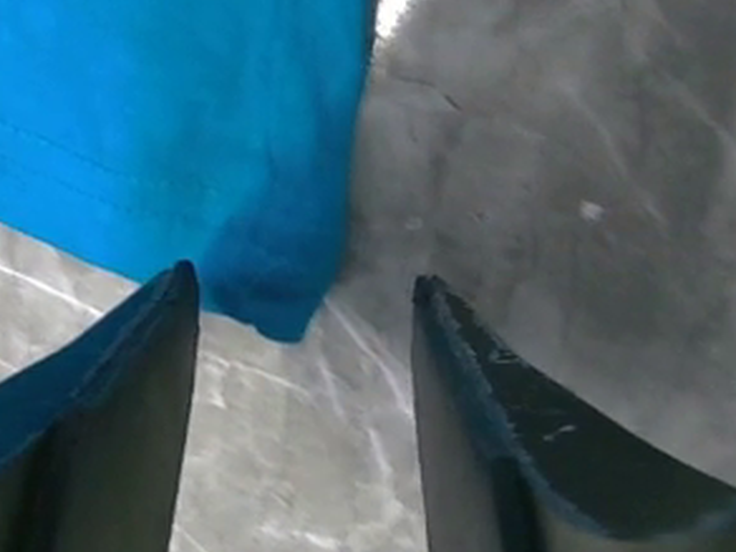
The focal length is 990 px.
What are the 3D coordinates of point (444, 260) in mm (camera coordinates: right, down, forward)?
(12, -3, 150)

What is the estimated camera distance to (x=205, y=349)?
0.174 meters

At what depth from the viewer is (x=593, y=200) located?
5.40 inches

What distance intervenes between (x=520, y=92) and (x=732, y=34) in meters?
0.028

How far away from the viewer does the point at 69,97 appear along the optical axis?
0.156 meters

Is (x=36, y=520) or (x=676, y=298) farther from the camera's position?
(x=676, y=298)

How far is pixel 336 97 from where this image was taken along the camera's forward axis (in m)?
0.141

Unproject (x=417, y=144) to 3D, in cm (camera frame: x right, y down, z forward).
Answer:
(0.7, -1.9, 14.2)

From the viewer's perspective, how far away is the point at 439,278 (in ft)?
0.488

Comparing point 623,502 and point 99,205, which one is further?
point 99,205

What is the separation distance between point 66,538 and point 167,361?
0.140ft

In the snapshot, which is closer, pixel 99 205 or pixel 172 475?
pixel 172 475

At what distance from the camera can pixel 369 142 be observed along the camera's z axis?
144 millimetres

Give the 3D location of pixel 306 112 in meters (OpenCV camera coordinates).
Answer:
(-0.009, -0.024, 0.143)

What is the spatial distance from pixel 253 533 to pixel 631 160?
0.105m

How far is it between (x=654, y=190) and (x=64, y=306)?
0.348 feet

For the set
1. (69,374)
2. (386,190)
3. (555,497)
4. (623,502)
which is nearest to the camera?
(623,502)

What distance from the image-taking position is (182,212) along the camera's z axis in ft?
0.523

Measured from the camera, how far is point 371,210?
149mm

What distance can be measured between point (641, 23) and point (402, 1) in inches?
1.25

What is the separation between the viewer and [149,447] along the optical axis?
114 millimetres

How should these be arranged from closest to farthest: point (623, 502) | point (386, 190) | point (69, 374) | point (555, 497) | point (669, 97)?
point (623, 502), point (555, 497), point (69, 374), point (669, 97), point (386, 190)
